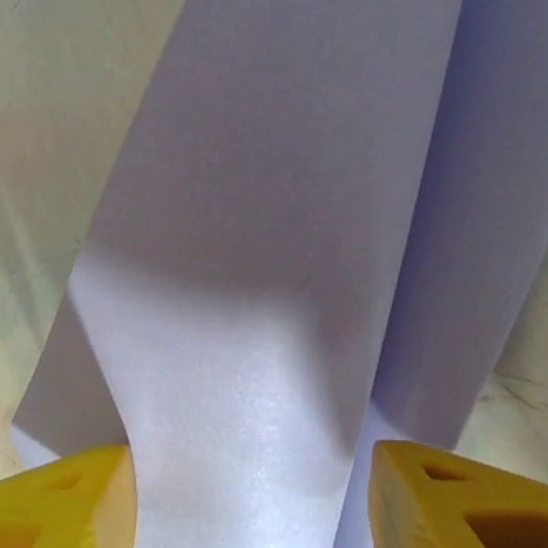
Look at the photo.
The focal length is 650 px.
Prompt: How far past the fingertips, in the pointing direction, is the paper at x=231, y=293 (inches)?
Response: For the fingertips to be even with the paper at x=231, y=293, the arm must advance 0.2 inches.

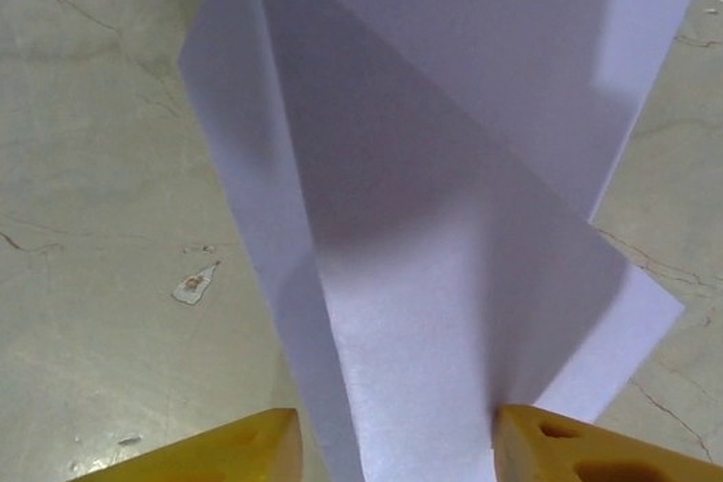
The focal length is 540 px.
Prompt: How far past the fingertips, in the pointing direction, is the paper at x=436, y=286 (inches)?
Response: For the fingertips to be even with the paper at x=436, y=286, the arm must advance 0.6 inches.

